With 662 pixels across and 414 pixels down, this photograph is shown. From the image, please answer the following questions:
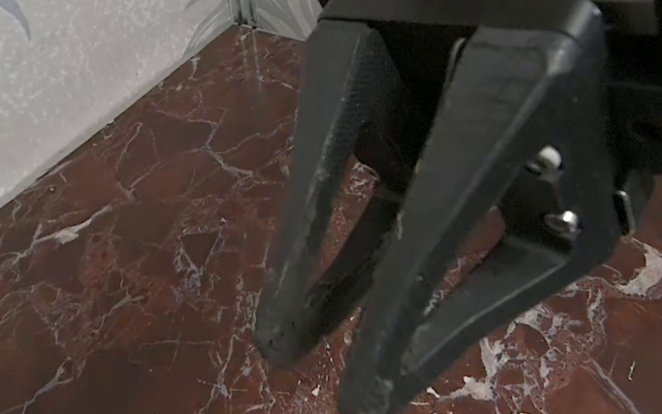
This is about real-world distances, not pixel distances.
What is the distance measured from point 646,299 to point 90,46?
0.671 m

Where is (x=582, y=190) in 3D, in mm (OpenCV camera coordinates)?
(57, -4, 135)

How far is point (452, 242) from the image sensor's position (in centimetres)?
11.8

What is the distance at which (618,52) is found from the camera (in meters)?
0.127

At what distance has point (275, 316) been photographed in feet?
0.447

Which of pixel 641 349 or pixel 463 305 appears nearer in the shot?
pixel 463 305

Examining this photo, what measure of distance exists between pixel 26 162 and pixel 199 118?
0.215 metres

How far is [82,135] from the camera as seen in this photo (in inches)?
27.92

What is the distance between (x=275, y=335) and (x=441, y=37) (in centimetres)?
7.6

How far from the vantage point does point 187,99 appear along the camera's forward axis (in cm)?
75.0

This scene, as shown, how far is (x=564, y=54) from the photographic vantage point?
0.111 meters

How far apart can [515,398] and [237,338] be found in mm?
226

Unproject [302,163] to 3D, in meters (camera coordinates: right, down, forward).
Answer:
(-0.008, -0.010, 0.140)

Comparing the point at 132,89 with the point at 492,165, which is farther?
the point at 132,89

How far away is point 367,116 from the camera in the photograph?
14.6 centimetres

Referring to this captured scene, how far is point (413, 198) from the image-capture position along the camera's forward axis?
0.392ft

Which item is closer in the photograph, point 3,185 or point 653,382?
point 653,382

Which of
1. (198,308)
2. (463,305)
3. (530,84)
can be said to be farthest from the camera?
(198,308)

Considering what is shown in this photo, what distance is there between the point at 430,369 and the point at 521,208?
0.042 m

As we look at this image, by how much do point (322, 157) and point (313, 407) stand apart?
35.3 centimetres

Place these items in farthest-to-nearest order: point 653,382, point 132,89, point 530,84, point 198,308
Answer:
point 132,89 → point 198,308 → point 653,382 → point 530,84

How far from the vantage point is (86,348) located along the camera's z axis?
496 mm

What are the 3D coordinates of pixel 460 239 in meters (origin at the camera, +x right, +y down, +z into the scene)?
(0.026, 0.006, 0.118)
